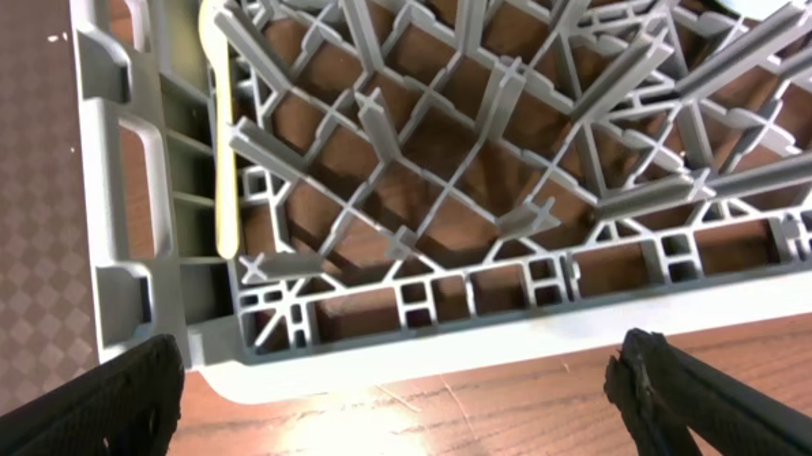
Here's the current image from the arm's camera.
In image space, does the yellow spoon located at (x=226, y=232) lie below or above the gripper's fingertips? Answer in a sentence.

In the photo, the yellow spoon located at (x=226, y=232) is above the gripper's fingertips.

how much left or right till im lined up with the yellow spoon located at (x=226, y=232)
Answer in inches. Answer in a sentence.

Measured left/right from the fingertips, the yellow spoon located at (x=226, y=232) sits 3.4 inches left.

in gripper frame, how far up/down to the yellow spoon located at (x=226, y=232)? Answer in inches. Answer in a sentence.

The TCP, moving up or down in the end effector's frame to center on the yellow spoon located at (x=226, y=232), needs to go 1.4 inches down.

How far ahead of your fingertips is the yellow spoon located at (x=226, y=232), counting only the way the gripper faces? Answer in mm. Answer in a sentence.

Counting only the direction the gripper points, the yellow spoon located at (x=226, y=232) is ahead of the jaw tips by 132 millimetres.

